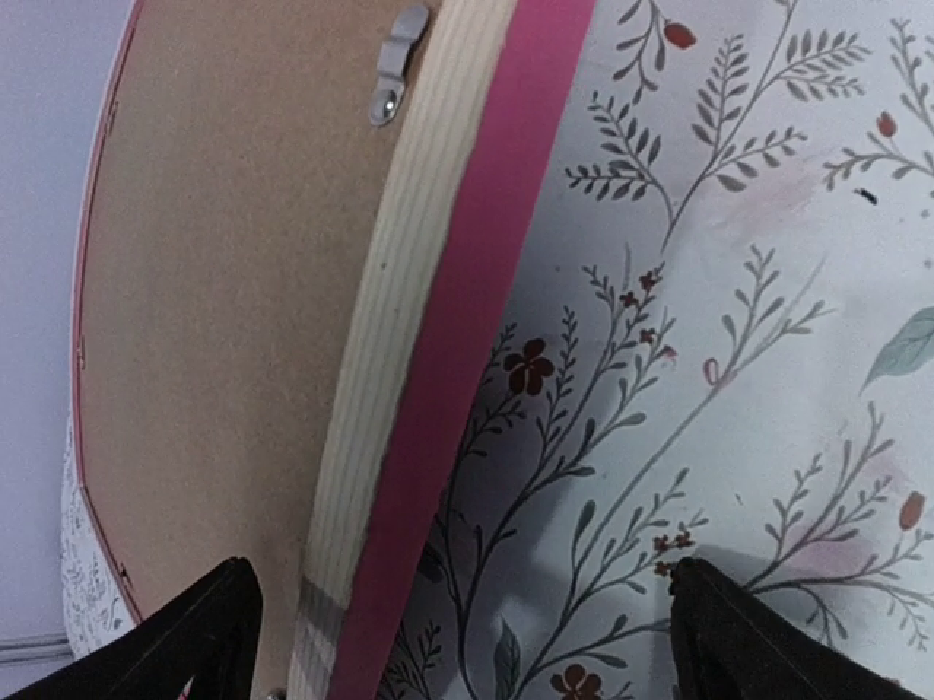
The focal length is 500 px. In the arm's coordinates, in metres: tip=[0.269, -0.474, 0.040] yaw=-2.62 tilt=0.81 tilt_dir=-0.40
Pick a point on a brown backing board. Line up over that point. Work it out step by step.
Brown backing board: at (196, 372)
Going straight down, the gripper lands at: (530, 560)
Offset right in the picture ~ -0.094 m
Offset up in the picture ~ 0.051 m
Picture right, in the arm's axes = (cos(yaw), sin(yaw)) = (cos(-2.62), sin(-2.62)) = (-0.867, -0.498)
Picture up, in the arm's axes = (-sin(yaw), cos(yaw)) = (0.498, -0.867)
Move = offset right * picture right + offset up * picture up = -0.094 * (-0.867, -0.498) + 0.051 * (0.498, -0.867) = (0.107, 0.003) m
Target = tip + move = (0.269, -0.474) + (0.107, 0.003) = (0.376, -0.471) m
Distance to move = sqrt(0.107**2 + 0.003**2) = 0.107 m
Lined up before the move (within 0.02 m)? 0.107 >= 0.02, so no
